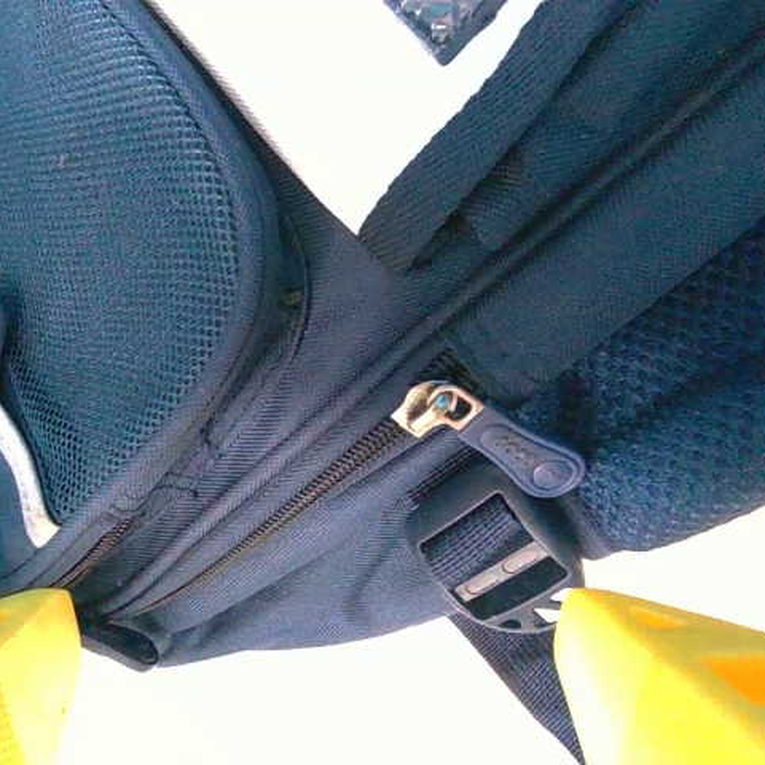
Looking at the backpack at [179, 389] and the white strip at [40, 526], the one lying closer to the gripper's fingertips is the backpack.
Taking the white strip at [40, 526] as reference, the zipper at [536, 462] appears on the right side in the photo.
